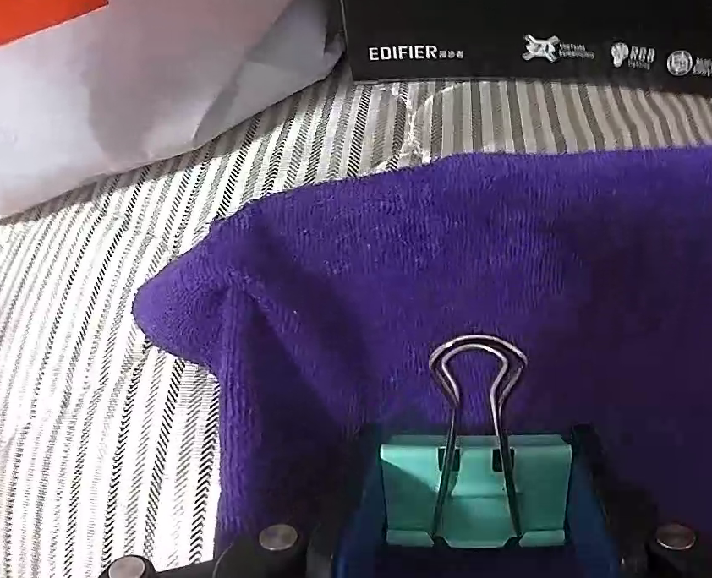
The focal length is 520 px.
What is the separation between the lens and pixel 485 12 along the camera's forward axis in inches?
7.09

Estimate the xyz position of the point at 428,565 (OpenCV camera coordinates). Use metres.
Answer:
(0.014, 0.064, 0.108)

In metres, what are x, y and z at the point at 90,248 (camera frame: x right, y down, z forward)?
(-0.112, -0.017, 0.196)

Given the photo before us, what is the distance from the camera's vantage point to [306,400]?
11.9 cm

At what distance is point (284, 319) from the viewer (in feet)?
0.403

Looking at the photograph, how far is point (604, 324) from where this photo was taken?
13.2 cm

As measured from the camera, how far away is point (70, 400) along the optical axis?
160mm

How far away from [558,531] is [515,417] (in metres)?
0.032

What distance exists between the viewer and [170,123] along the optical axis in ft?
0.602

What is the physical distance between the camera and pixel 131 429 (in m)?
0.150

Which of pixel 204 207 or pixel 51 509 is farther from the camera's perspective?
pixel 204 207

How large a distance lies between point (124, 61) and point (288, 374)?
0.118m

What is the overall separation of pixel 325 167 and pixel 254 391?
0.355 feet

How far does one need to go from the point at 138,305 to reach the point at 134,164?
3.43 inches

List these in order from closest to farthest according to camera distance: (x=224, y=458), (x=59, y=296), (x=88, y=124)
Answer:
(x=224, y=458), (x=88, y=124), (x=59, y=296)

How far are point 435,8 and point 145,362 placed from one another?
0.549 ft

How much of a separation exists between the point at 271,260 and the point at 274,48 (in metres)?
0.109

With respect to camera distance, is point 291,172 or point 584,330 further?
point 291,172

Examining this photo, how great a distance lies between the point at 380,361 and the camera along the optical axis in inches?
5.22

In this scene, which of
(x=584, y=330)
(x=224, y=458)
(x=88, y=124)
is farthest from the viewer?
(x=88, y=124)

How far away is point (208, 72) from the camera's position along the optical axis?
176 mm

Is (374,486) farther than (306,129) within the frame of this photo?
No

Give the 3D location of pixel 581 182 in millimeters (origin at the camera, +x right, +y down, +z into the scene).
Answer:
(59, -29, 127)
